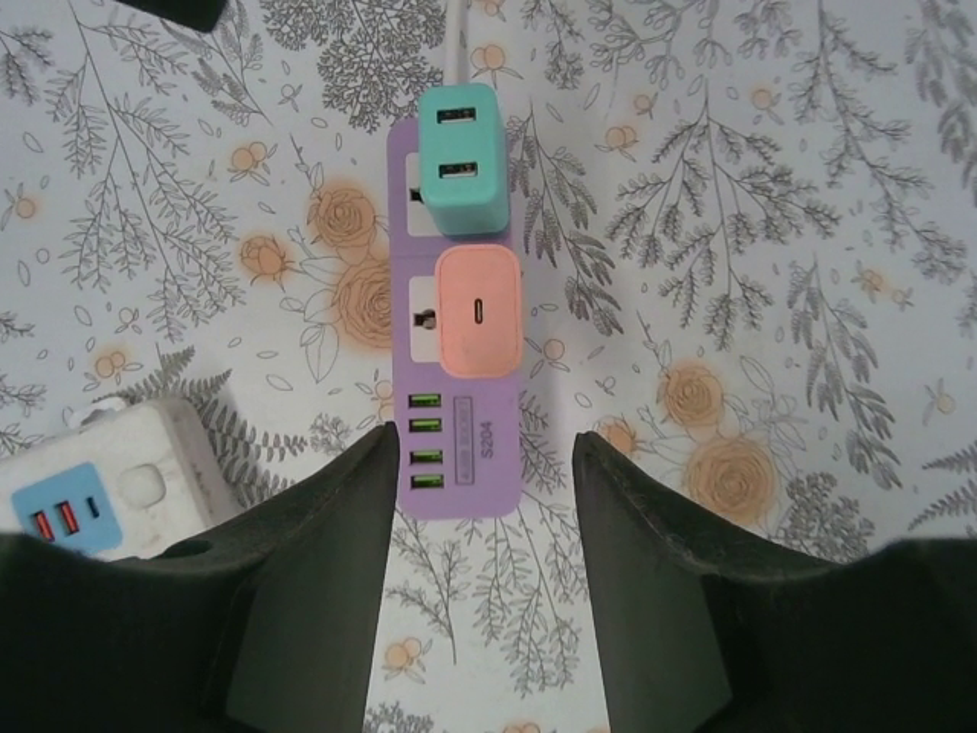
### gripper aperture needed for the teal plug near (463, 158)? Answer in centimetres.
~2.8 centimetres

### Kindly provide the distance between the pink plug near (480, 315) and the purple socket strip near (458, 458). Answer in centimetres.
~6.7 centimetres

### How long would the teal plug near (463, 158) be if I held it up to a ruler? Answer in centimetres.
~4.8 centimetres

